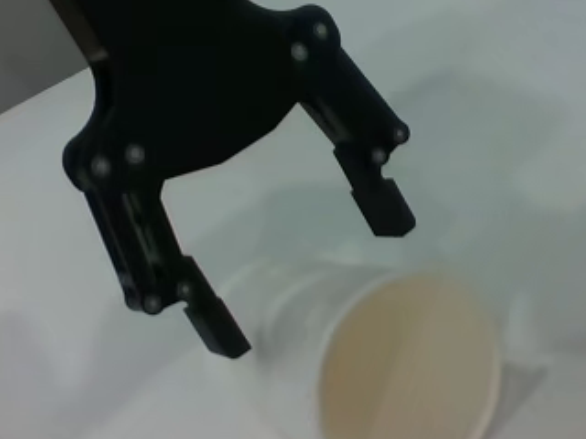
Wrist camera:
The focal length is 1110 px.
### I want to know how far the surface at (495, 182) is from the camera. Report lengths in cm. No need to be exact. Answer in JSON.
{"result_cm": 46}

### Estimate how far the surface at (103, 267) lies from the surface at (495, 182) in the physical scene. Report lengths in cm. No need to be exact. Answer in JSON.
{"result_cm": 19}

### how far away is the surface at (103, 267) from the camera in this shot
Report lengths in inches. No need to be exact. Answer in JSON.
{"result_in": 21}

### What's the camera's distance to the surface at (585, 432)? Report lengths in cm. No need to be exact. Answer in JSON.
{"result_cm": 35}

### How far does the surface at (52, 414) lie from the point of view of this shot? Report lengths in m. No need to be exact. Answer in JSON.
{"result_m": 0.45}

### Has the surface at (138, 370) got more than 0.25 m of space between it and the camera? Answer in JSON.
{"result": true}

